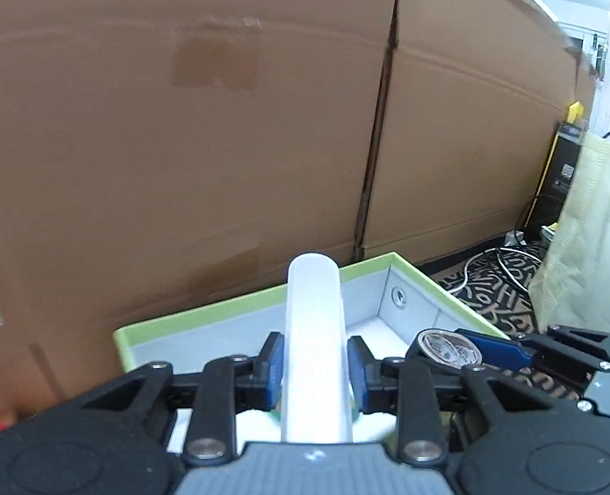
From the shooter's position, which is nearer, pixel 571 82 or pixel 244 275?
pixel 244 275

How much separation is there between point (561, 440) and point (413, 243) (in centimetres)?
43.1

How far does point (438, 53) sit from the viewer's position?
340mm

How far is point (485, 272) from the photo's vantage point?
0.558 metres

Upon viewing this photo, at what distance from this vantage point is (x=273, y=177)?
0.951 feet

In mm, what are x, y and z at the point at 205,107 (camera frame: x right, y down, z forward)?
(-66, -93, 226)

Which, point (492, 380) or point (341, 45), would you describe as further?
point (341, 45)

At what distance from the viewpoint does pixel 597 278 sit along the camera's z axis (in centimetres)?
35.2

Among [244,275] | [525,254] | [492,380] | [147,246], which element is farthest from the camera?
[525,254]

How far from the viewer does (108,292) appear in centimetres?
23.6

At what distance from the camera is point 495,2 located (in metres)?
0.367

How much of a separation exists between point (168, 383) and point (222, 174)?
19.4 cm

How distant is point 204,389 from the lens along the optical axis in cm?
8.3

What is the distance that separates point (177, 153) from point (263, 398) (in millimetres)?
184

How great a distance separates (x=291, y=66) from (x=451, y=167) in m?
0.283

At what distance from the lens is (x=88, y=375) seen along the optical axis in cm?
24.7

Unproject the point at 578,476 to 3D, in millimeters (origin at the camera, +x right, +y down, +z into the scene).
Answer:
(47, 40, 41)

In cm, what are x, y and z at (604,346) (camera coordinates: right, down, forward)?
(17.1, 5.6, 15.4)

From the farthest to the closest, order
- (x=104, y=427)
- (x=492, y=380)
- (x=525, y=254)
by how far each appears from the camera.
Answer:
(x=525, y=254) → (x=492, y=380) → (x=104, y=427)

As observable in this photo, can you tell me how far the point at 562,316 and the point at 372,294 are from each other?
0.899 ft

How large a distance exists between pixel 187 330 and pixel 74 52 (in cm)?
20.8

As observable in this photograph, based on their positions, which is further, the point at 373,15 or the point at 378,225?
the point at 378,225

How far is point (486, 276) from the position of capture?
54.3 cm
